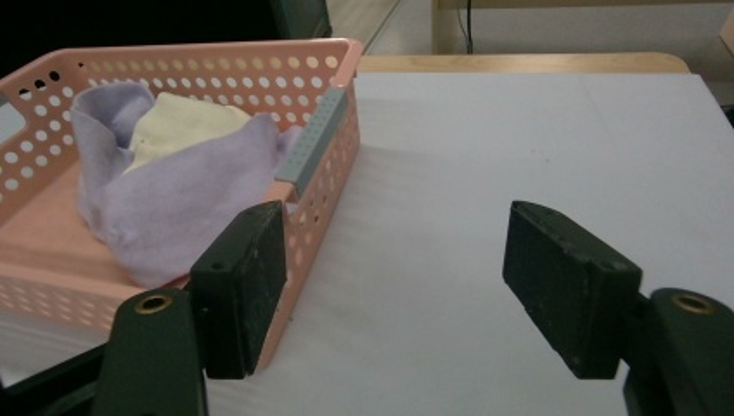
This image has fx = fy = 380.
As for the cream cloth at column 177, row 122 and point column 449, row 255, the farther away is the cream cloth at column 177, row 122.
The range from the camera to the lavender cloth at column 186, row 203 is 246 mm.
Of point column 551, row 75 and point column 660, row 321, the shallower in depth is point column 660, row 321.
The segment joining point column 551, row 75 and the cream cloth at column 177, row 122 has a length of 322 mm.
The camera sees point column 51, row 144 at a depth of 329 mm.
